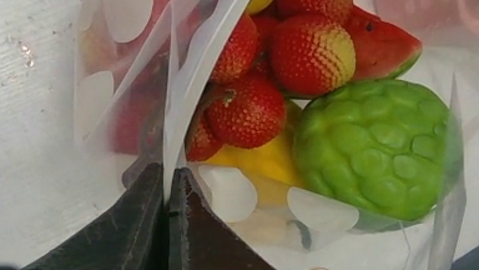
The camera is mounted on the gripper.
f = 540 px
The span of the green bumpy fruit from edge to edge is 2.6 inches.
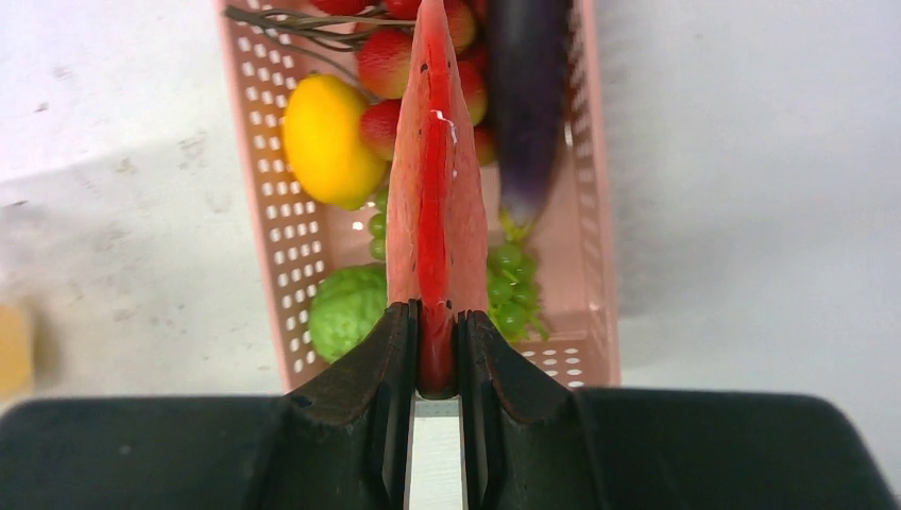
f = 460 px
The span of the yellow lemon from edge to edge is 1.9 inches.
